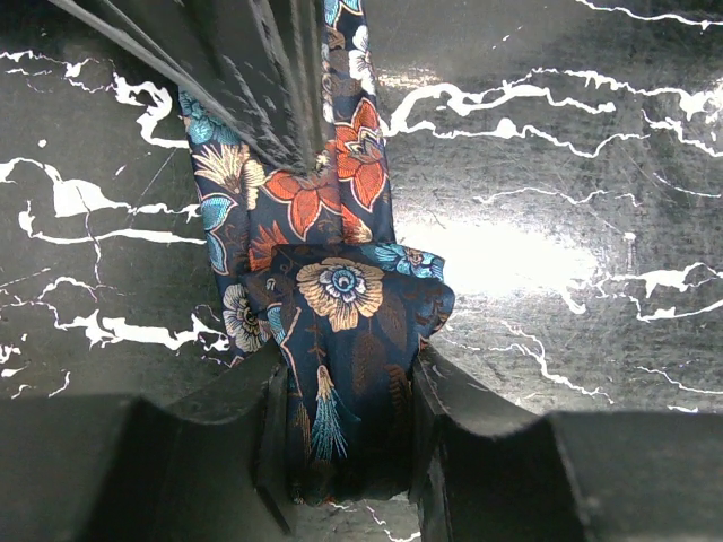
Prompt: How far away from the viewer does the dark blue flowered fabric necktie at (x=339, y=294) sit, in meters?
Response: The camera is 0.111 m from the dark blue flowered fabric necktie at (x=339, y=294).

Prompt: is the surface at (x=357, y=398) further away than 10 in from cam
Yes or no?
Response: No.

